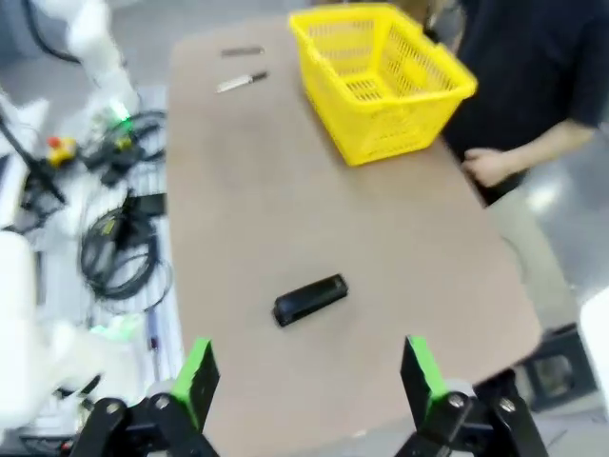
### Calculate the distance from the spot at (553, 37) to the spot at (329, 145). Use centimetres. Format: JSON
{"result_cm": 53.4}

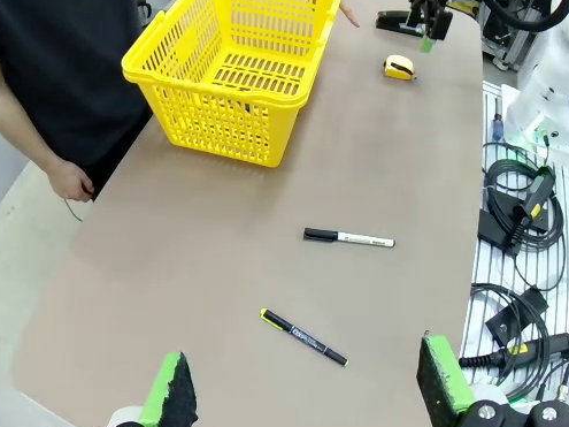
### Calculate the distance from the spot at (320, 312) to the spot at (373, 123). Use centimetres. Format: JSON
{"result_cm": 36.6}

